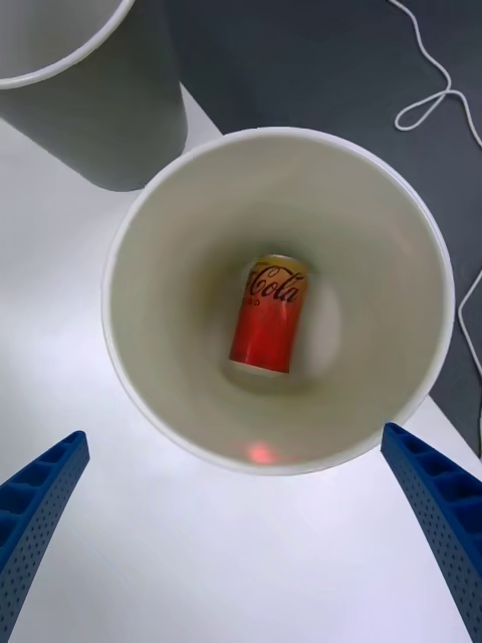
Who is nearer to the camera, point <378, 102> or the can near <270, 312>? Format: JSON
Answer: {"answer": "can near <270, 312>"}
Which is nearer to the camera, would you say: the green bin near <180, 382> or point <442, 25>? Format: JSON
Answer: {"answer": "green bin near <180, 382>"}
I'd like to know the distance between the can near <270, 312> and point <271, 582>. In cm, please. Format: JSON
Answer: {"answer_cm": 30.8}
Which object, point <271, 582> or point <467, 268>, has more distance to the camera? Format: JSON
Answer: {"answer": "point <467, 268>"}
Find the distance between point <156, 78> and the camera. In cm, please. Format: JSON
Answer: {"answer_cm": 34.9}
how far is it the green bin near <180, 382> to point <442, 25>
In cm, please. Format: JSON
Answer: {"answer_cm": 185.7}
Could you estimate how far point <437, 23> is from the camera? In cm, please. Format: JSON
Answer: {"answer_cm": 148.6}
